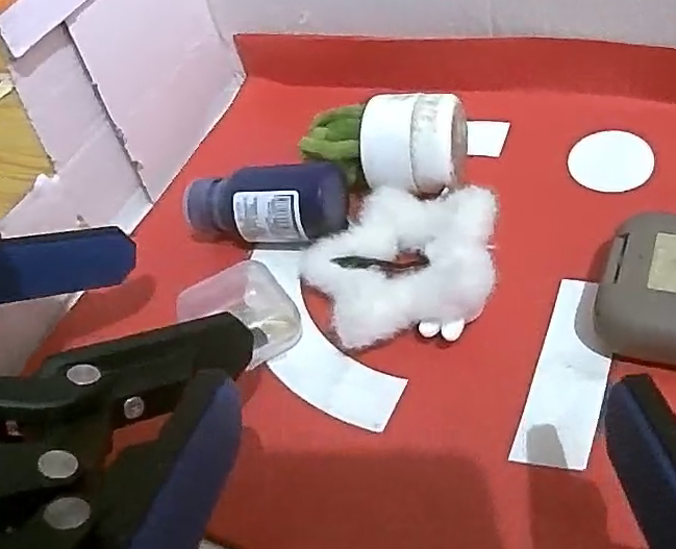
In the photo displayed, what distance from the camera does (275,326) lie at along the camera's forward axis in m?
0.20

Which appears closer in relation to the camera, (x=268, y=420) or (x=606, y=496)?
(x=606, y=496)

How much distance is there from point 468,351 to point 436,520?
53mm

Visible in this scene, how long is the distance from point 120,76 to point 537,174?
17.0 cm

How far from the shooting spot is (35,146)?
1.163 ft

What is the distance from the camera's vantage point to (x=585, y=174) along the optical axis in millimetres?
217

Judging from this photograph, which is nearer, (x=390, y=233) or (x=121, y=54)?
(x=390, y=233)

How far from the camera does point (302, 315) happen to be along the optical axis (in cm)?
20.9

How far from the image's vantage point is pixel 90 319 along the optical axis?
0.23m

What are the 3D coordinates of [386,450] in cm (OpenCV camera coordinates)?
(1.2, 4.8, 17.0)

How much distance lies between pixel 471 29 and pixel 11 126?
30.7 centimetres

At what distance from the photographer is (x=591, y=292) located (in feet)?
0.61

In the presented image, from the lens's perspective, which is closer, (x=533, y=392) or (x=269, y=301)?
(x=533, y=392)

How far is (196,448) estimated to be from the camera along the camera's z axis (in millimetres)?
95

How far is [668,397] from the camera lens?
15.5 cm

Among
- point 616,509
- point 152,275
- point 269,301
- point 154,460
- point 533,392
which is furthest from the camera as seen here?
point 152,275

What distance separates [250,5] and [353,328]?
0.566 feet

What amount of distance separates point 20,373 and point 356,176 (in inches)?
5.78

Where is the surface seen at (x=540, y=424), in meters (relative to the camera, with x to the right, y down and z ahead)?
(0.053, 0.041, 0.162)

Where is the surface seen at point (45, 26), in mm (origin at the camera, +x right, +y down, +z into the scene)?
(-108, -86, 203)

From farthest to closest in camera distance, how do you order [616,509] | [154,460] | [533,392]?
[533,392], [616,509], [154,460]

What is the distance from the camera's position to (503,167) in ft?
0.76

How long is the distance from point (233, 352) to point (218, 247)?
9.5cm
